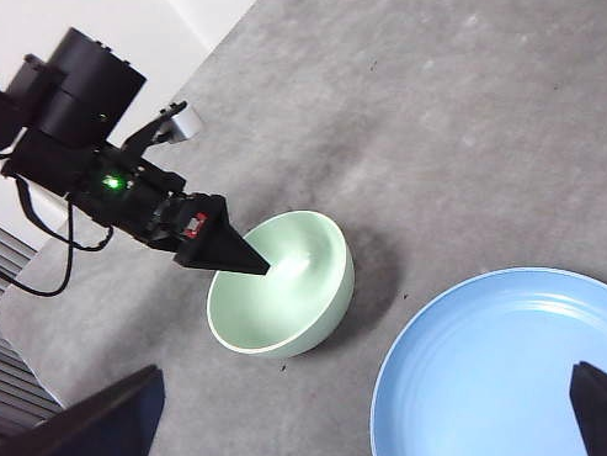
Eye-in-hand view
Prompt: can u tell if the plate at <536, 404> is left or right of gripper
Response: The answer is right.

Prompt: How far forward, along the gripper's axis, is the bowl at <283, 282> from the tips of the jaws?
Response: Estimated 37.0cm.

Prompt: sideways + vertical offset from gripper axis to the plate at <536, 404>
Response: Move the gripper 11.1cm right and 15.7cm down.

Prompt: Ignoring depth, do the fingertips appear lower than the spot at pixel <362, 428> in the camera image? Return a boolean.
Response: False.

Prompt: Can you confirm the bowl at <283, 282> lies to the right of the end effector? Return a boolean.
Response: False

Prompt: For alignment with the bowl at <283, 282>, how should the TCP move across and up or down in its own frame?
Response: Shift 7.8cm left and 14.6cm down.

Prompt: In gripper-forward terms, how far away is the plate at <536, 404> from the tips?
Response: 20.1cm or so.

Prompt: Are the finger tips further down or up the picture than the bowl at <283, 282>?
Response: The finger tips are further down in the picture.

